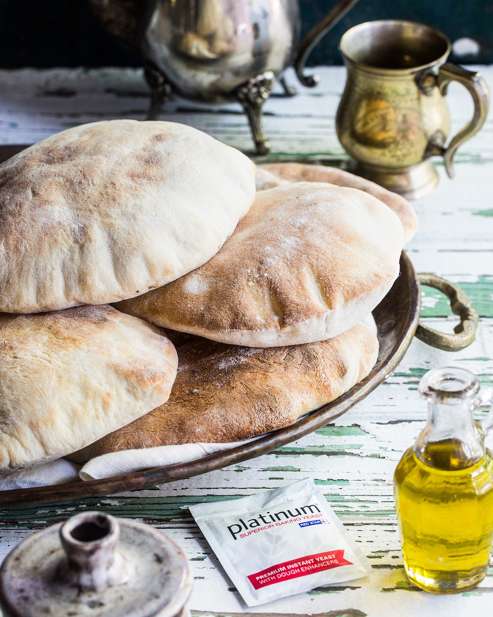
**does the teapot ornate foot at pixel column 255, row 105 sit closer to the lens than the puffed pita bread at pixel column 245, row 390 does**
nope

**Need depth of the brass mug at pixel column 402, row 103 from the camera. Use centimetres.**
approx. 69 cm

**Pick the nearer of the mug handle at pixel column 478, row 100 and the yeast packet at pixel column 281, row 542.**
the yeast packet

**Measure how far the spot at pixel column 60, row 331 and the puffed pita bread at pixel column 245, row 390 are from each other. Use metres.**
approx. 0.09 m

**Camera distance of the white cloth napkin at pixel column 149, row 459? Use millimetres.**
approx. 454 mm

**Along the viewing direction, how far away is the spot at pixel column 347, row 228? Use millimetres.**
approx. 500 mm

